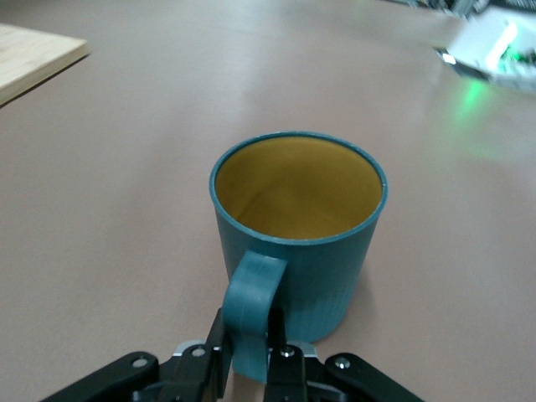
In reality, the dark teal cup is sixty-five millimetres wide.
